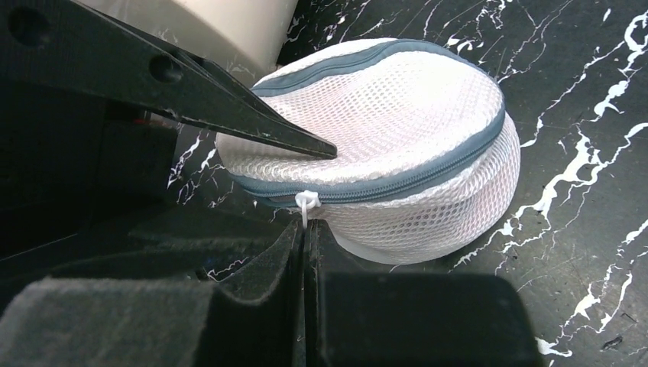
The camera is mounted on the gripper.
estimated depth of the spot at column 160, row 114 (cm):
11
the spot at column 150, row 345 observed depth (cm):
3
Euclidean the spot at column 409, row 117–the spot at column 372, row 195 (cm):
5
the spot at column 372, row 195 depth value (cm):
14
